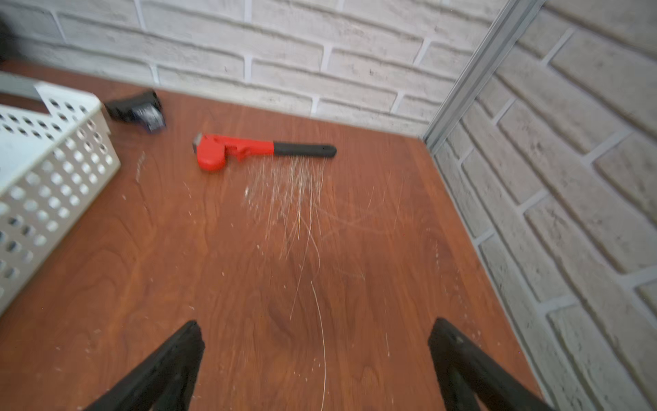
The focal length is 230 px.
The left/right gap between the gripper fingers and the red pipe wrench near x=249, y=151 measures 3.8 inches left.
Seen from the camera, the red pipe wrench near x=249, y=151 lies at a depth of 13.6 inches.
